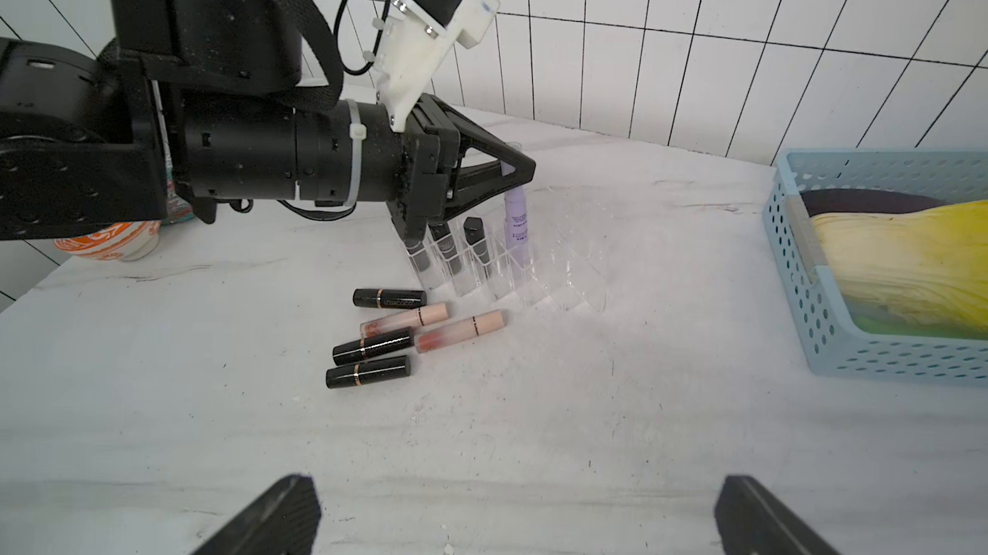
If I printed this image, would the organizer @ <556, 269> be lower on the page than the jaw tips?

No.

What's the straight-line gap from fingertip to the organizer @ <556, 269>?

Around 39.1cm, I'd say.

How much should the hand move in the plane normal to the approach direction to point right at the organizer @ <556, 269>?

The gripper should go 4.1cm to the right and 13.8cm down.

